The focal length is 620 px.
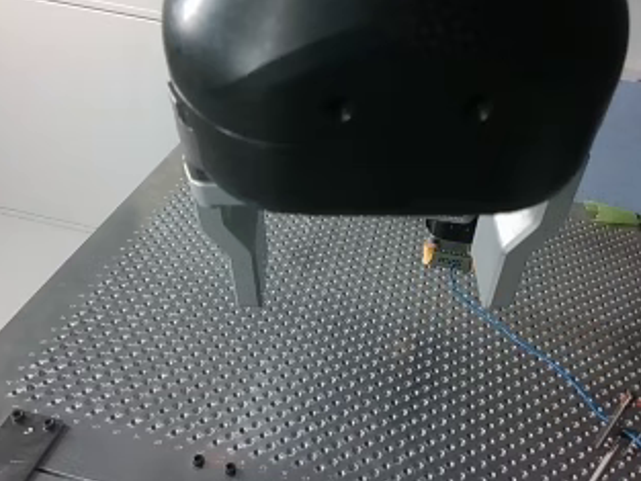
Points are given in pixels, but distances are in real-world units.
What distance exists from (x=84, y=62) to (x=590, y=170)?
1.281m

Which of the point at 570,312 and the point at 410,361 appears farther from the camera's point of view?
the point at 570,312

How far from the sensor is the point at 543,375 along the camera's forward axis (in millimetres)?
707

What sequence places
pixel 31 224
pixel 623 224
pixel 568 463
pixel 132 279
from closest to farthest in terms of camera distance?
pixel 568 463
pixel 132 279
pixel 623 224
pixel 31 224

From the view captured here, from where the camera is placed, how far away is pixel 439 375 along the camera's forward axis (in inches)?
27.05

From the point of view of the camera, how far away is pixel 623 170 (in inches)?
45.98

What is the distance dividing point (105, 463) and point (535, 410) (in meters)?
0.435

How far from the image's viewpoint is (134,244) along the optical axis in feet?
2.677

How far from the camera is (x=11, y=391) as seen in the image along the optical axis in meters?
0.598

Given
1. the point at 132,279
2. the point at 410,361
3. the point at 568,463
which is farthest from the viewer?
the point at 132,279

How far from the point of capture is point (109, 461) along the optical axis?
54.9cm

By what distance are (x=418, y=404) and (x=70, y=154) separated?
1.512 m

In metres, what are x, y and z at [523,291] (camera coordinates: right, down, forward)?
(0.274, 0.069, 0.838)

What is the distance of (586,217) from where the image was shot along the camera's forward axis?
1029 mm

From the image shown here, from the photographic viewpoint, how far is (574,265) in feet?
2.985

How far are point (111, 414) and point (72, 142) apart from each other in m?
1.400

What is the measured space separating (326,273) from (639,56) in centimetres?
117.5

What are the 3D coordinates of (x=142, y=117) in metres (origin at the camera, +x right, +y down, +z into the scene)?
(-0.490, -0.337, 1.732)

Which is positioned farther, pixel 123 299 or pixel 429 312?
pixel 429 312

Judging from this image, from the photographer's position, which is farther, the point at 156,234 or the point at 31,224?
the point at 31,224

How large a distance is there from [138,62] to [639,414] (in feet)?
4.701

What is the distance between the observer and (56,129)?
180.4 cm

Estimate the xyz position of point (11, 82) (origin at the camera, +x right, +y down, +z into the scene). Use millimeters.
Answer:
(-851, -434, 1746)
